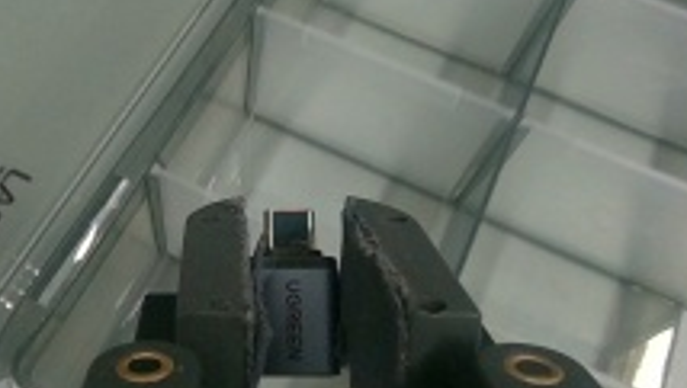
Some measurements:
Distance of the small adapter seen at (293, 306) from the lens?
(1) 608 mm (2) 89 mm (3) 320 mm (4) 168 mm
2
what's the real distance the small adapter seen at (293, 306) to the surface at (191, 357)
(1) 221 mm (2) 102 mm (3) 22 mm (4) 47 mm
3
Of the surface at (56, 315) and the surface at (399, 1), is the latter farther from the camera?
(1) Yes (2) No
1
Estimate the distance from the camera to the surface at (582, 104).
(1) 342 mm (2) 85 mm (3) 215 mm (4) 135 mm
3
